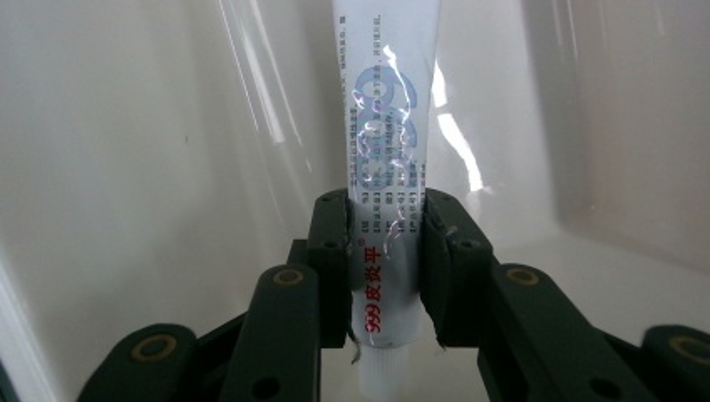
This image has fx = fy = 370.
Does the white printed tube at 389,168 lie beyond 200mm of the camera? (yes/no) no
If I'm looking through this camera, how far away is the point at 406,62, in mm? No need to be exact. approx. 82mm
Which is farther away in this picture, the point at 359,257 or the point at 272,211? the point at 272,211
